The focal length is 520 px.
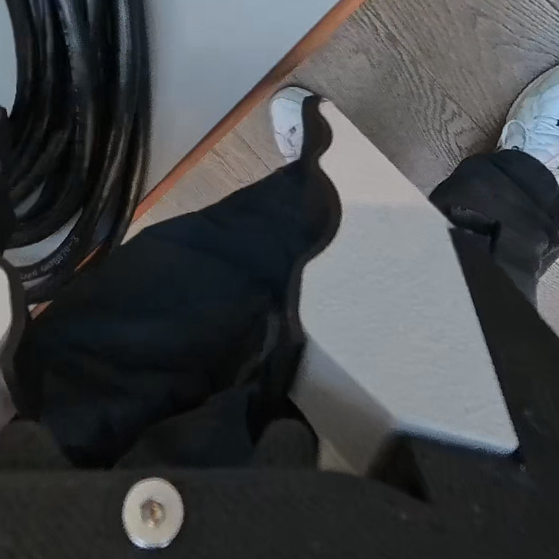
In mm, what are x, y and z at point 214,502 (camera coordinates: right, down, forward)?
(-8, 21, 58)

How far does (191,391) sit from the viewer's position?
29.2cm

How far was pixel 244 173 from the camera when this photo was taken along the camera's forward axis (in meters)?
1.030

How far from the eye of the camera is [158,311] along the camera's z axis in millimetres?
289

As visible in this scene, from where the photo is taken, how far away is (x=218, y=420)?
0.293 metres

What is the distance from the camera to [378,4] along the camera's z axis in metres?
0.779

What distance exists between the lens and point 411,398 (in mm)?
75

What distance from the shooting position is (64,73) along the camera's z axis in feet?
0.426

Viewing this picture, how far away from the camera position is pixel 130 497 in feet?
0.185

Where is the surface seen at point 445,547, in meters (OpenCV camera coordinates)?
(0.013, 0.023, 0.060)

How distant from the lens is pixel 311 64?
0.865 m

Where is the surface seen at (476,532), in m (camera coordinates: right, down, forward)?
(0.018, 0.023, 0.065)
